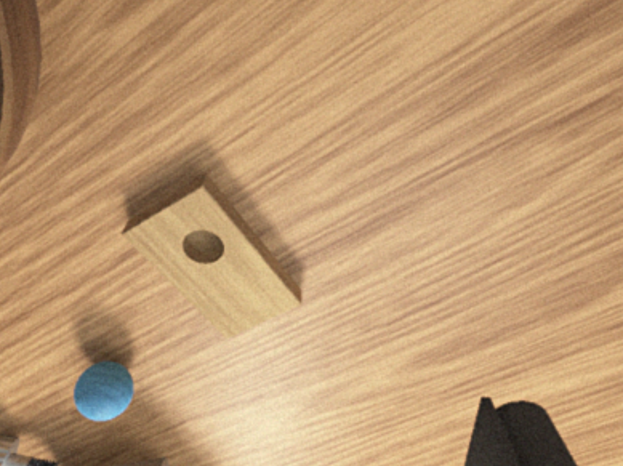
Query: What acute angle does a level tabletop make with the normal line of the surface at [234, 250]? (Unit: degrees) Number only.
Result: 90
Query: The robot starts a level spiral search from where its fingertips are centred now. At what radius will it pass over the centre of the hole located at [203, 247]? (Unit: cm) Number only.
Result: 3.2
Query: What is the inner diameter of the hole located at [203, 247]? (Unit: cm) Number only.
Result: 1.8
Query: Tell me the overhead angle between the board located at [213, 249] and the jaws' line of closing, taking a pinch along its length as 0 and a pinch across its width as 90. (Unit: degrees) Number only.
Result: 57
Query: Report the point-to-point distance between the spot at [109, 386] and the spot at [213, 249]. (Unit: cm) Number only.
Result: 9.1
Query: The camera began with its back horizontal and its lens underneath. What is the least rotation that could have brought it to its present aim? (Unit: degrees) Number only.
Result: 34
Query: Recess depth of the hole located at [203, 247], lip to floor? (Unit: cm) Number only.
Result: 0.8
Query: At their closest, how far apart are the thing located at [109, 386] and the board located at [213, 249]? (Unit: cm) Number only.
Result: 5.8
